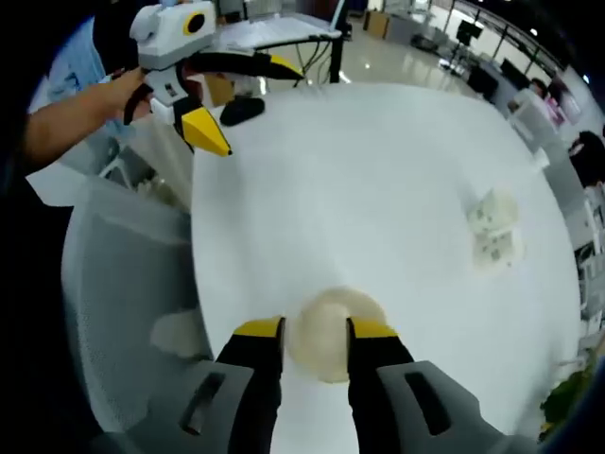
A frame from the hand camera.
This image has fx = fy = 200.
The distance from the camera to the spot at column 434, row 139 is 34.9 centimeters.
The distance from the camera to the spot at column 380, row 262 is 25.0 centimeters.
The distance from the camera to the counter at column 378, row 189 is 29.1 centimeters.
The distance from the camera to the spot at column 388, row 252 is 25.5 centimeters.
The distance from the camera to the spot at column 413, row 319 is 22.0 centimeters.
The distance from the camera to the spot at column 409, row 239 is 26.2 centimeters.
